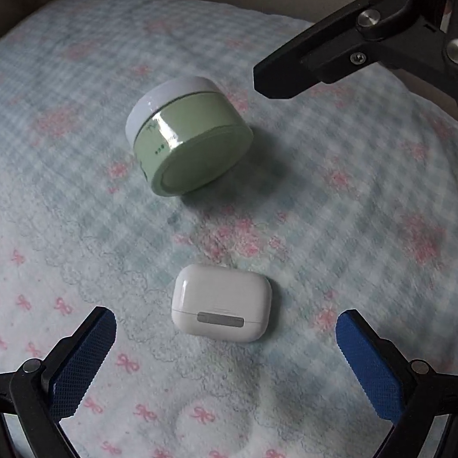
| the white earbud case near (216, 303) ↔ the white lid near (178, 87) distance | 122mm |
| camera range to the white earbud case near (216, 303) | 146mm |
| estimated width of the white earbud case near (216, 303) | 56mm |
| the white lid near (178, 87) distance from lens | 127mm |
